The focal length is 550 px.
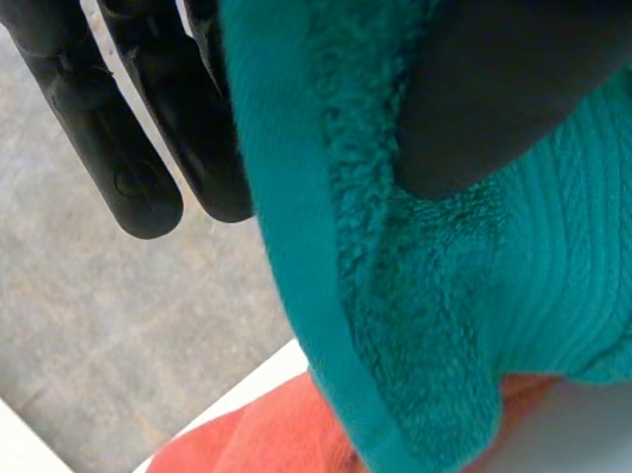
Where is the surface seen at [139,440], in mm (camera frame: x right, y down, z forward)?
(-200, 231, 620)

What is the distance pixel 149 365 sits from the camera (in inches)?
24.18

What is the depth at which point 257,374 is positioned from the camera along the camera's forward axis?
2.051ft

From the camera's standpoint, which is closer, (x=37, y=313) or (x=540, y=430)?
(x=540, y=430)

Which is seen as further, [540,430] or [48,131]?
[48,131]

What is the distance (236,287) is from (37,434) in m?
0.268

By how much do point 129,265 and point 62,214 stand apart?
0.089m

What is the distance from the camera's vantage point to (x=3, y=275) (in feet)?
1.861

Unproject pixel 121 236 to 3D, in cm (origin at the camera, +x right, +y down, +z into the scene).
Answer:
(-21.2, 0.0, 59.1)

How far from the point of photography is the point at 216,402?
2.083ft

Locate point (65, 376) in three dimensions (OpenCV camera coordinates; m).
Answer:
(-0.275, 0.154, 0.593)

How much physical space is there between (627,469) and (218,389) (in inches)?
18.40

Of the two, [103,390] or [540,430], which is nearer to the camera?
[540,430]

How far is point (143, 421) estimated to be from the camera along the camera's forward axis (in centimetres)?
61.9

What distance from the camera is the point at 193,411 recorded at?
0.631 metres

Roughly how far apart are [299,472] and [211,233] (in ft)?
1.112

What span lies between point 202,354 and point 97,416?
0.438ft

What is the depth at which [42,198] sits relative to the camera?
1.865ft

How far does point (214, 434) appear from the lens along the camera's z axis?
0.467 meters

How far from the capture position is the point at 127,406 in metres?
0.613

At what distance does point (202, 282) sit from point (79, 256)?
13.6 centimetres
